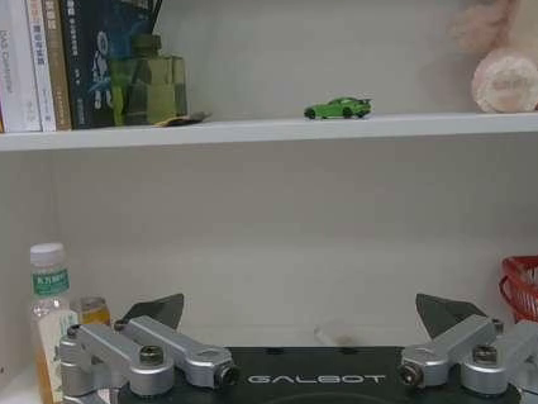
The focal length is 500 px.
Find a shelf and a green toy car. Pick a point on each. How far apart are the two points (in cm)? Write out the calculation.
Shelf: pixel (299, 129), depth: about 53.7 cm
Green toy car: pixel (337, 107), depth: about 58.9 cm
Difference across the image: about 5.8 cm
Depth difference = 58.9 - 53.7 = 5.2 cm
Straight-line distance = sqrt(difference across the image^2 + depth difference^2) = sqrt(5.8^2 + 5.2^2) = 7.8 cm
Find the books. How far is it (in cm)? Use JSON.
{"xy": [53, 19], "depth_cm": 58.7}
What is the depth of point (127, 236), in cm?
82.6
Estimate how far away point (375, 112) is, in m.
0.76
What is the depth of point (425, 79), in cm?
74.6
